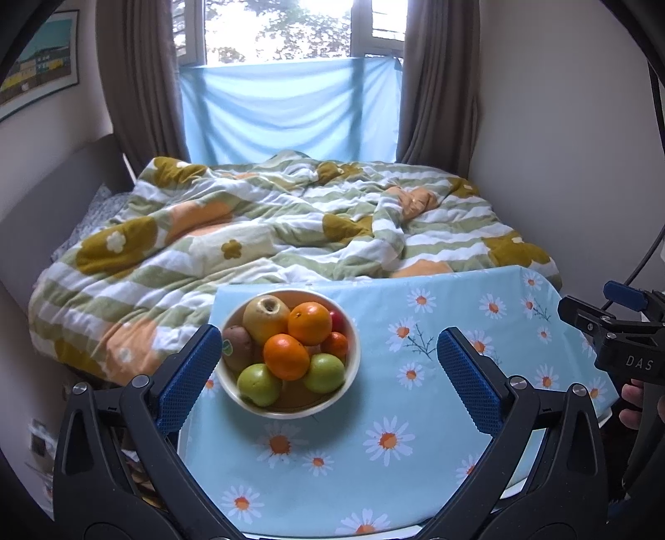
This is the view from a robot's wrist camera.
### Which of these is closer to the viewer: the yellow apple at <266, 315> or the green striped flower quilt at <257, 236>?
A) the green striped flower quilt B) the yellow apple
B)

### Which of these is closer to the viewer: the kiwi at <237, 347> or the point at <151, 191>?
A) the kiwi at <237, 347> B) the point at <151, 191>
A)

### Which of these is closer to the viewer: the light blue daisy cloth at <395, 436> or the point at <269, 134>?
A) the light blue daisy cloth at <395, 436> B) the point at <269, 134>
A)

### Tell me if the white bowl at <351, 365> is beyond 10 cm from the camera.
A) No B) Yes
B)

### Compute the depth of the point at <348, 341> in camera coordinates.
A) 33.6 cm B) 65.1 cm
A)

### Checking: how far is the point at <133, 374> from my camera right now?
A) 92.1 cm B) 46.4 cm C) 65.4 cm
B)

